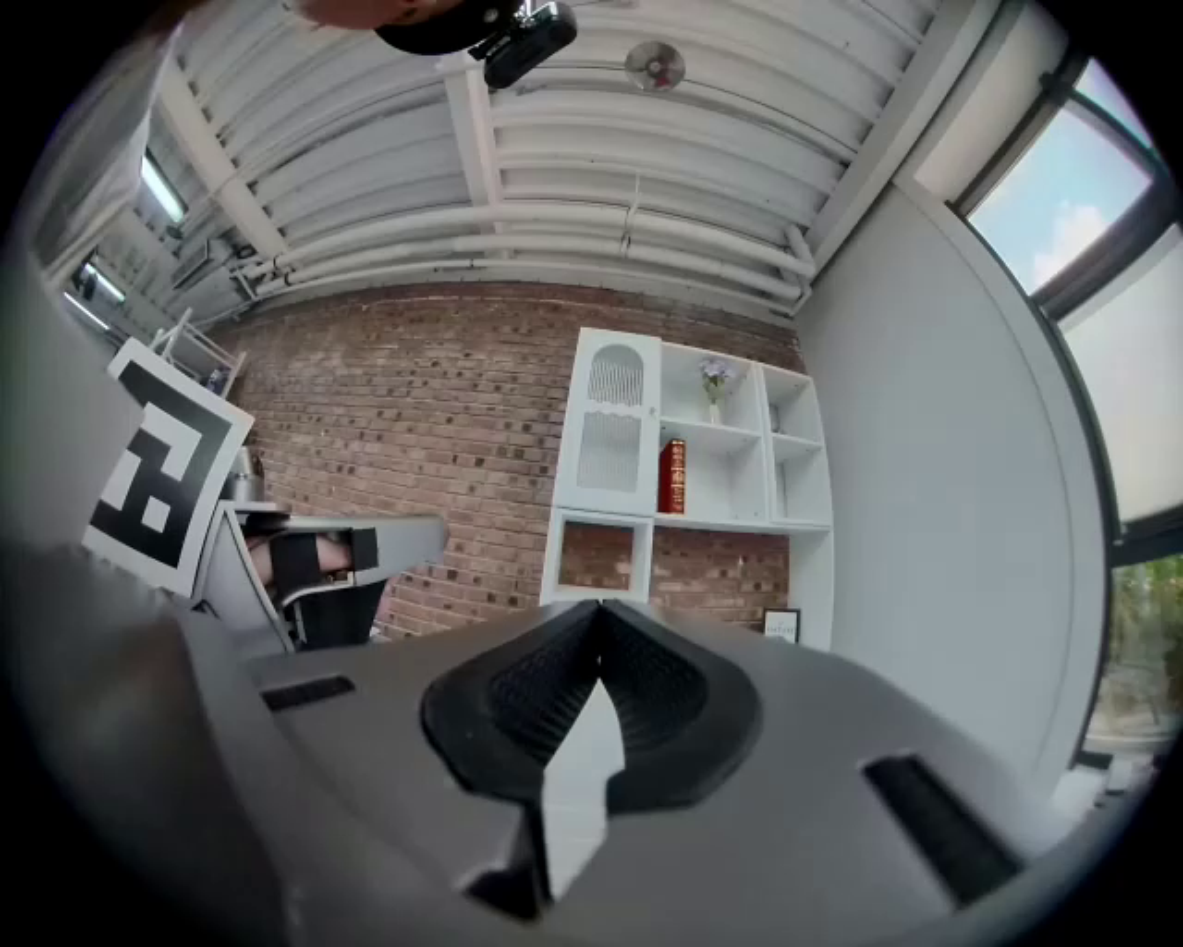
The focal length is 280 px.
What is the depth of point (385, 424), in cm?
114.9
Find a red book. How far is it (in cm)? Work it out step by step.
Pixel: (675, 476)
Endpoints: (672, 439), (672, 513)
Size in pixels = 513 - 439 = 74 px
True size ≈ 25.3 cm
Distance from the camera = focal length × true size / size in pixels = 280 × 25.3 / 74 = 95.7 cm
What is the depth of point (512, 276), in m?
1.44
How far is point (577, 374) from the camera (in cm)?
89.2
